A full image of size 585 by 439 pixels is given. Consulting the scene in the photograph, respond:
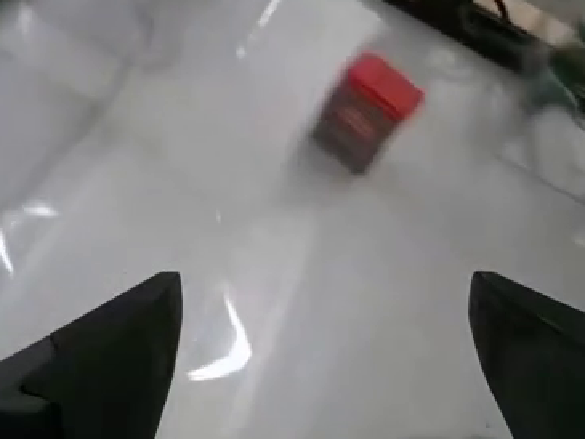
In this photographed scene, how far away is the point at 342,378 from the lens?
1.219ft

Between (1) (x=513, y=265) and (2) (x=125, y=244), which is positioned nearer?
(2) (x=125, y=244)

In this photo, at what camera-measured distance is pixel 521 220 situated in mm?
513

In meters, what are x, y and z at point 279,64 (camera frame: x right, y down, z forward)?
(-0.013, -0.151, 0.504)

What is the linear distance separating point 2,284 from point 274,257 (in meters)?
0.186

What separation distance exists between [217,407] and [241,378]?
2.5cm

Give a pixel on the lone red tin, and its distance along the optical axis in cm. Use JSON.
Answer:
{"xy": [369, 106], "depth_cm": 41.5}

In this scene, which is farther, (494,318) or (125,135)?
(125,135)

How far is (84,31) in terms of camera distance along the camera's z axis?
442 mm

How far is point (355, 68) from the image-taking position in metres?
0.416

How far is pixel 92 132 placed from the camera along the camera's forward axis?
398 millimetres

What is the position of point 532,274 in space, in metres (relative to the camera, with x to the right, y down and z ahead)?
(0.222, 0.051, 0.483)

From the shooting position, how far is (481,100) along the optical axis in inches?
23.15

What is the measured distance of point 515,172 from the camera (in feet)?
1.789

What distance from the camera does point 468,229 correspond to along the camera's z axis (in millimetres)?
483

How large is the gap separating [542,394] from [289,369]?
292mm

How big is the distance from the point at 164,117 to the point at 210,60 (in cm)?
8.6

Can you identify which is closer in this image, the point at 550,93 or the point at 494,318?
the point at 494,318
